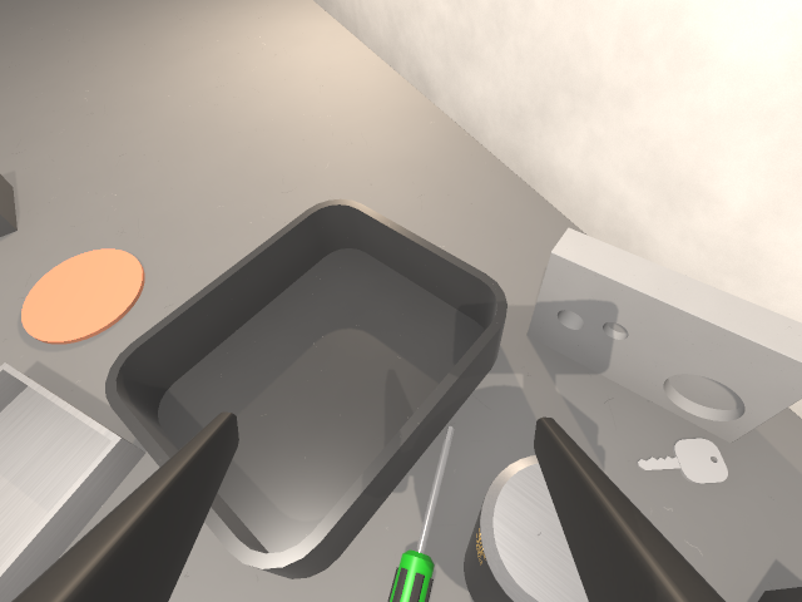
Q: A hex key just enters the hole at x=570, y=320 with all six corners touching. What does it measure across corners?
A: 0.018 m
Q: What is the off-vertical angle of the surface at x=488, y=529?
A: 46 deg
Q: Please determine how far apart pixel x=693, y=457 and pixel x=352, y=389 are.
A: 0.227 m
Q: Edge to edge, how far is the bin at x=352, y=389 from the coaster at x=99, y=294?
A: 0.085 m
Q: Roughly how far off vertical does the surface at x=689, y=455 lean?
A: 90 deg
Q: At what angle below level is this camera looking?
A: 54 deg
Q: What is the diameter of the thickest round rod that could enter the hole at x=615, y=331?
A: 0.016 m
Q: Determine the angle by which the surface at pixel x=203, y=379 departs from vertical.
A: 90 deg
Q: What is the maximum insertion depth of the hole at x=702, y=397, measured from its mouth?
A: 0.009 m
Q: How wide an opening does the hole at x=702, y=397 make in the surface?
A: 0.043 m
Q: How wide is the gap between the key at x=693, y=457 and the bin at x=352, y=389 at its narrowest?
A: 0.109 m
